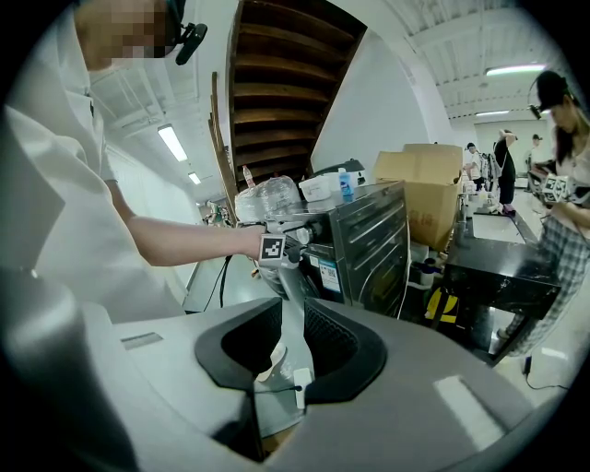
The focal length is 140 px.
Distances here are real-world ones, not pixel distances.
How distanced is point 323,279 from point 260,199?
90.0 centimetres

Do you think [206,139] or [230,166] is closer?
[230,166]

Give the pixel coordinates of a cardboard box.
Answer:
(429,175)

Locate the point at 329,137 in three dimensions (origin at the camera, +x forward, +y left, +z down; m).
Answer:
(1.704, -0.473, -1.313)

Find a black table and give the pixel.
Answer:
[498, 267]

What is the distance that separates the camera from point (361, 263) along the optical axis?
0.411 meters

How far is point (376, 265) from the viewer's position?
460 mm

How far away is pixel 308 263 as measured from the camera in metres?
0.479

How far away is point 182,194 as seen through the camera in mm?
3107

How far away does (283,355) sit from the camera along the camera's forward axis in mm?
736

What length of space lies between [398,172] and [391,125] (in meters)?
0.831

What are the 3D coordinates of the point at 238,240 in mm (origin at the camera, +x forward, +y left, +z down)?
(271, 117, 17)

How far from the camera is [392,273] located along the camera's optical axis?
1.781 feet

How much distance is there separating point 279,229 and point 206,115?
8.547ft

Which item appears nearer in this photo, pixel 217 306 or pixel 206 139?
pixel 217 306

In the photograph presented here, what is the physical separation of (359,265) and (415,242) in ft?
2.610

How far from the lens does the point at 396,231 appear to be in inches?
20.62

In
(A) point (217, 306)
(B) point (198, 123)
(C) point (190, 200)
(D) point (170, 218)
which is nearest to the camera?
(A) point (217, 306)

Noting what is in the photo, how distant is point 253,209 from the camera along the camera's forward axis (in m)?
1.172
